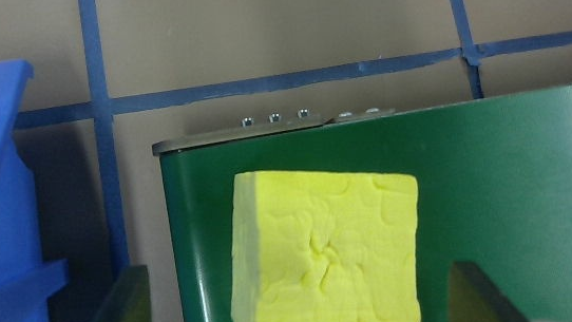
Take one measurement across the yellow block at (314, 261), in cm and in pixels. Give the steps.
True span ≈ 7.2 cm
Edges: (233, 261), (415, 261)
Apparent span = 415 - 233 = 182 px
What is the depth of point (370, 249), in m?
0.172
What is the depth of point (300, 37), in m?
0.313
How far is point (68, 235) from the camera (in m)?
0.273
